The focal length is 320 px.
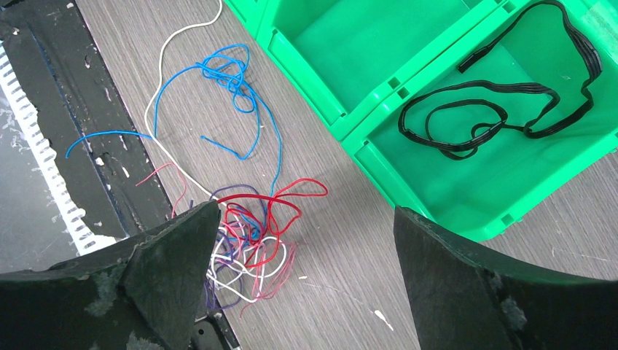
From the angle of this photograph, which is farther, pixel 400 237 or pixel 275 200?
pixel 275 200

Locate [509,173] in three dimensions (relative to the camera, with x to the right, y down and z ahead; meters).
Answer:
(0.166, -0.002, 0.261)

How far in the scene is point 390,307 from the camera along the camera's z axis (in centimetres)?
30.9

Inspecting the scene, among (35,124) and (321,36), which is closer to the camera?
(321,36)

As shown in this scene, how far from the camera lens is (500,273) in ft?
0.233

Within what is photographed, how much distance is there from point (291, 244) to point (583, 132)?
261mm

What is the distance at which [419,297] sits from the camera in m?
0.115

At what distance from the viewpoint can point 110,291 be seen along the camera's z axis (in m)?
0.071

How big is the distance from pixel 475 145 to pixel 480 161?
48mm

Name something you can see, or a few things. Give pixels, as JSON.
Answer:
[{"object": "blue cable", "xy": [233, 73]}, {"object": "black cable", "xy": [495, 109]}]

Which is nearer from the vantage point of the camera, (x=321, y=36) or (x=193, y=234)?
(x=193, y=234)

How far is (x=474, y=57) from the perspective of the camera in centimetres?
27.3

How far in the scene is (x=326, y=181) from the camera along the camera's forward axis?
31.4 cm

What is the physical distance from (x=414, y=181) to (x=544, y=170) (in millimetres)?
101

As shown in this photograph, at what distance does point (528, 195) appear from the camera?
0.695 feet

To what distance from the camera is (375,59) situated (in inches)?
11.74

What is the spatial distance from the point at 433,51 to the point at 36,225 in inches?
17.87

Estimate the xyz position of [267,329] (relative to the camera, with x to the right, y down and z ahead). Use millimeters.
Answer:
(-45, 162, 329)
